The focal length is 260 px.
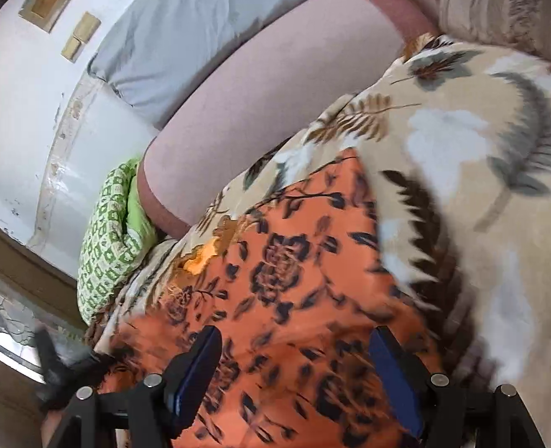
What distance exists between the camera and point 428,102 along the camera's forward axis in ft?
0.715

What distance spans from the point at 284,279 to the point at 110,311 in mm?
661

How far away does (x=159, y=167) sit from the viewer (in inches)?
21.53

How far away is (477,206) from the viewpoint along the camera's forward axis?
0.128m

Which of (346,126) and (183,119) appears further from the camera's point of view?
(183,119)

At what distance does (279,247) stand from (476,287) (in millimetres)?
182

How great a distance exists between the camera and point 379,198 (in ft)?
0.699

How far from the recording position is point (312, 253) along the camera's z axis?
0.219m

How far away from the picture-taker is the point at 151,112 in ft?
1.867

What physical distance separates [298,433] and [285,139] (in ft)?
1.442

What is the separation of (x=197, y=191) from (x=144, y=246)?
0.659 feet

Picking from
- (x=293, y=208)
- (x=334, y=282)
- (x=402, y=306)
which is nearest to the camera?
(x=402, y=306)

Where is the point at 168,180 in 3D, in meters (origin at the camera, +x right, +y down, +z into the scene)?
(-0.242, -0.102, 0.544)

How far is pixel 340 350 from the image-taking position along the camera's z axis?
149mm

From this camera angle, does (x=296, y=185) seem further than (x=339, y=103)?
No

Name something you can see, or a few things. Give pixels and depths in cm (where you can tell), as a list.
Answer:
- striped cushion [519, 14]
- long pink bolster [268, 102]: 43.3 cm
- green patterned pillow [109, 240]: 56.1 cm
- grey pillow [205, 27]
- blanket [498, 173]: 11.8 cm

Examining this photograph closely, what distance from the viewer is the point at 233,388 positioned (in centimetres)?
18.4

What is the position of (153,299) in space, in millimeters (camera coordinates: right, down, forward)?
(-265, 152, 492)
